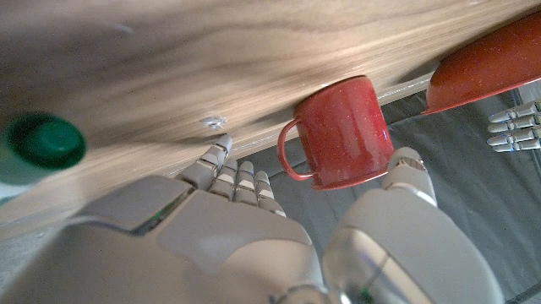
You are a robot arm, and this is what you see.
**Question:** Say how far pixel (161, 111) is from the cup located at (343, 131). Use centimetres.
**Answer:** 13.0

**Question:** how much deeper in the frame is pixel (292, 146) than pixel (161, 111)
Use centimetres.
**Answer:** 54.7

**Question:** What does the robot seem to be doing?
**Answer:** It seems to be reaching for or grasping a mug.

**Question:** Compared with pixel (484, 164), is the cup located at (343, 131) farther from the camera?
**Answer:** No.

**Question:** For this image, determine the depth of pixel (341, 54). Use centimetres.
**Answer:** 10.7

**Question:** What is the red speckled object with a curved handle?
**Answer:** It is a mug.

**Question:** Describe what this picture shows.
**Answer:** A grey robotic hand is beside a red speckled mug on a wooden surface, with a green-topped object to the left and another red object and robotic fingers to the right.

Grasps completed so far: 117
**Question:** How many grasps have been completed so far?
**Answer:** So far, 117 grasps have been completed.

